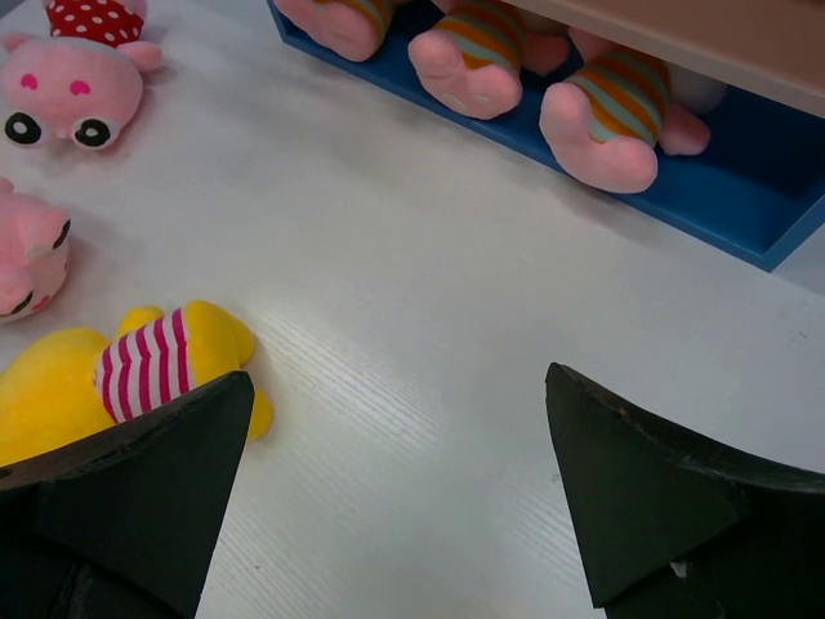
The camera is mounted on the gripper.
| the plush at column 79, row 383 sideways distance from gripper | 20.0 cm left |
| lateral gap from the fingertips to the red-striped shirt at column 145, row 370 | 15.8 cm left |
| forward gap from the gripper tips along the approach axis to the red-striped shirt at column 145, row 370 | 9.0 cm |
